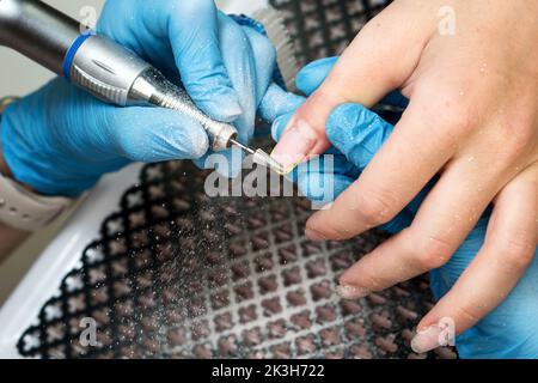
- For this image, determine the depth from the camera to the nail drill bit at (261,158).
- 322 mm
